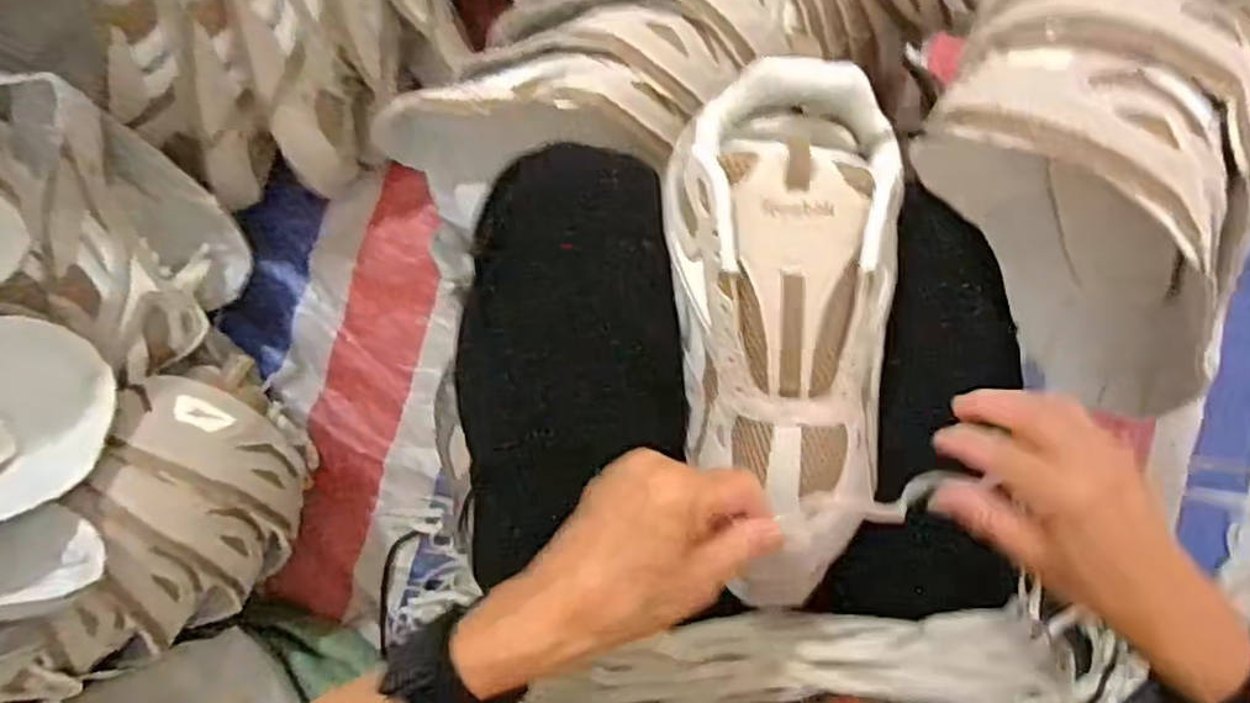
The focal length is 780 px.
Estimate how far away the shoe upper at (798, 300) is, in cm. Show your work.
Edge pixels: (784, 57), (784, 608)
Real size ≈ 27.9 cm
Size in the image = 608 - 57 = 551 px
Depth = focal length · real size / size in the image = 780 · 27.9 / 551 = 39.5 cm
